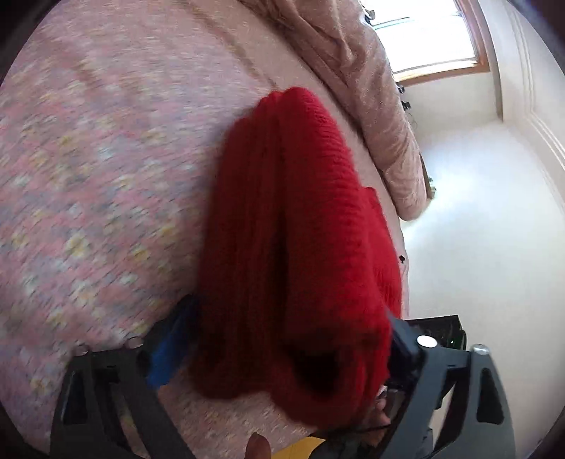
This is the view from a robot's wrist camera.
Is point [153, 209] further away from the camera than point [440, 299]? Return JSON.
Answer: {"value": false}
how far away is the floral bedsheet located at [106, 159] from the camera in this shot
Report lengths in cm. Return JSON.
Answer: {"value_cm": 6.9}
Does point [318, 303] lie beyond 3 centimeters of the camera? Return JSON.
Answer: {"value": true}
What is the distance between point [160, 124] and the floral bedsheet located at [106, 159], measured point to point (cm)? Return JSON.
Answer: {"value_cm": 3.9}
